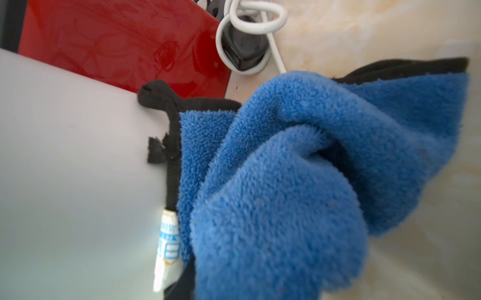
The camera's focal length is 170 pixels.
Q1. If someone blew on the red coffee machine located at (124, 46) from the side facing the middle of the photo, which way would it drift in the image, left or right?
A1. left

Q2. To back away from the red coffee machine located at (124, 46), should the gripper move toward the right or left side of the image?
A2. right

